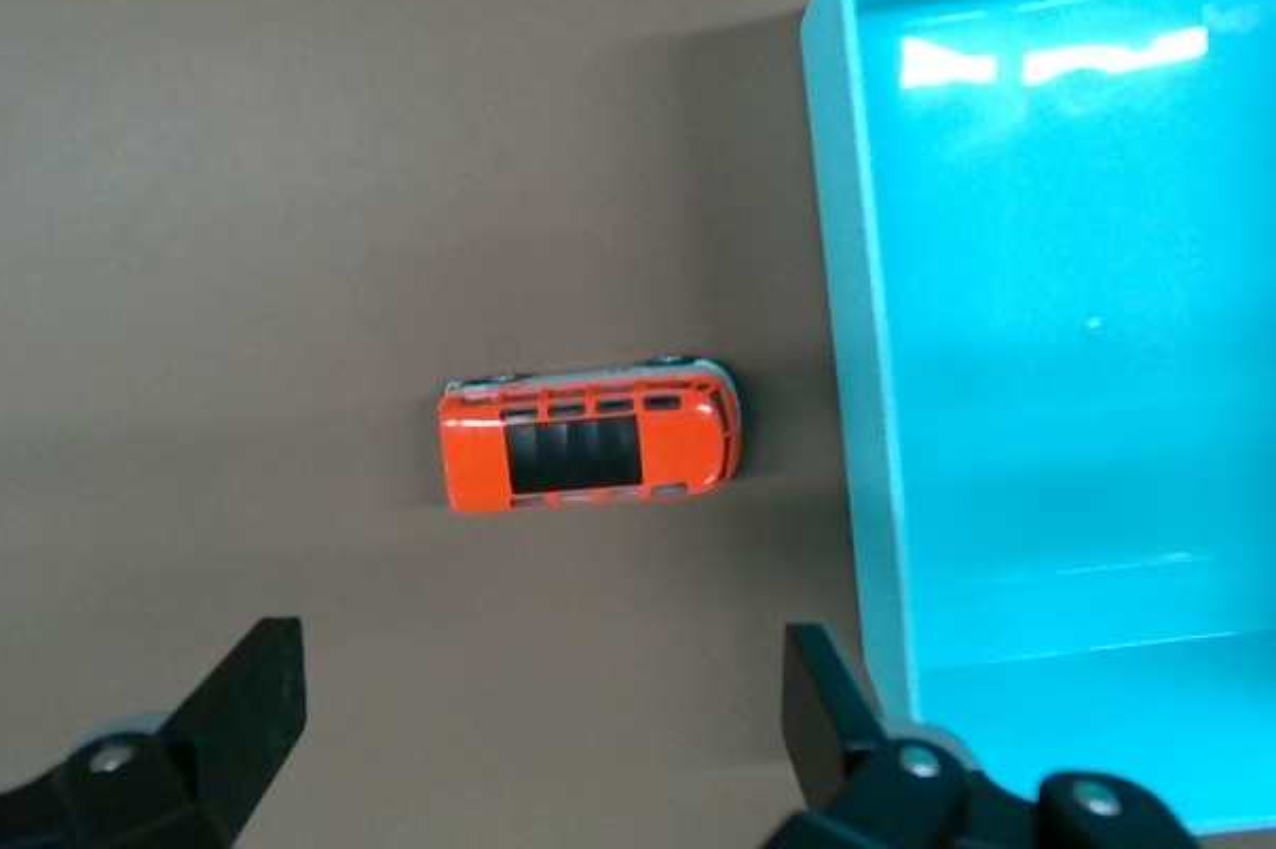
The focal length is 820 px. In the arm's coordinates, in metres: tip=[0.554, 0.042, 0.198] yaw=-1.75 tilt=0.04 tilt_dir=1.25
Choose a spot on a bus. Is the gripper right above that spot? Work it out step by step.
Bus: pixel (588, 448)
Where the gripper would land: (588, 460)
Gap right in the picture ≈ 0.000 m
Gap up in the picture ≈ 0.004 m
Picture right, in the arm's axes = (cos(yaw), sin(yaw)) = (cos(-1.75), sin(-1.75)) = (-0.178, -0.984)
Picture up, in the arm's axes = (-sin(yaw), cos(yaw)) = (0.984, -0.178)
Move = gap right × picture right + gap up × picture up = 0.000 × (-0.178, -0.984) + 0.004 × (0.984, -0.178) = (0.004, -0.001) m
New position = tip + move = (0.554, 0.042) + (0.004, -0.001) = (0.558, 0.041) m
Distance to move = √(0.004² + (-0.001)²) = 0.004 m
Lined up (within 0.02 m)? 0.004 < 0.02, so yes
